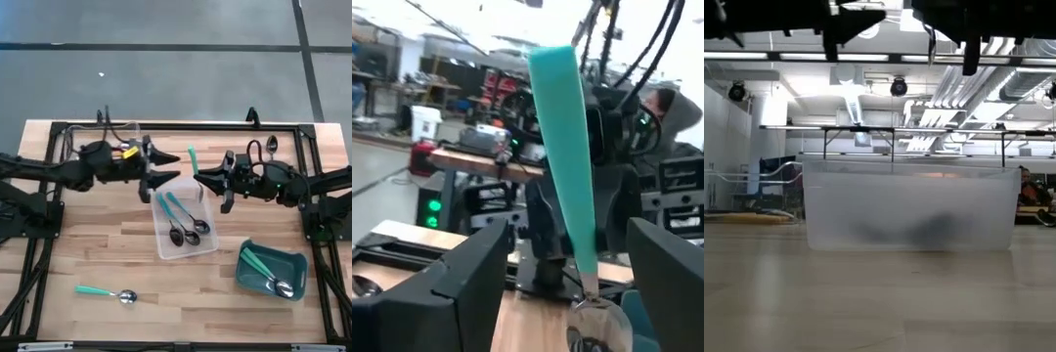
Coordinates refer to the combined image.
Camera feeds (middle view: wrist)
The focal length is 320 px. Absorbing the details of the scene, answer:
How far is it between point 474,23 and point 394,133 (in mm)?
2108

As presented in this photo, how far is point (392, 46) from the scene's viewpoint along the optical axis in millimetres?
4800

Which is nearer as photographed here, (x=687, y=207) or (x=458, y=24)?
(x=687, y=207)

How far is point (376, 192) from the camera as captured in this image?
10.266ft

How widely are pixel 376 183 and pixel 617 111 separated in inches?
139.60

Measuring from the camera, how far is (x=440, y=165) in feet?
5.337

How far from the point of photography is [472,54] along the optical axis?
4847 mm

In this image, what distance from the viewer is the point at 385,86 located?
16.193ft

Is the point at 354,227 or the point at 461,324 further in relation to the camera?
the point at 354,227

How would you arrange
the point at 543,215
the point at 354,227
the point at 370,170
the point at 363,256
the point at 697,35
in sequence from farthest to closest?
the point at 697,35 → the point at 370,170 → the point at 354,227 → the point at 363,256 → the point at 543,215

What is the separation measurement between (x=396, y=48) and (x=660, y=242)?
18.005 ft

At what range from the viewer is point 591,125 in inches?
9.52

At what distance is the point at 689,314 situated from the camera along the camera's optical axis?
68mm

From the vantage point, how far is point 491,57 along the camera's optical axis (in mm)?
4859

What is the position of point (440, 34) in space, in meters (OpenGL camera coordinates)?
(-1.299, 2.107, -4.775)

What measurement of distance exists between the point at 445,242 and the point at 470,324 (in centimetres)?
68.4

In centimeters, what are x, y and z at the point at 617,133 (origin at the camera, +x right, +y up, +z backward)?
(7.1, 3.3, -24.7)

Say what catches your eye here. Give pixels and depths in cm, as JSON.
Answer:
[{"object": "metal bowl", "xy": [597, 323], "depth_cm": 16.3}]
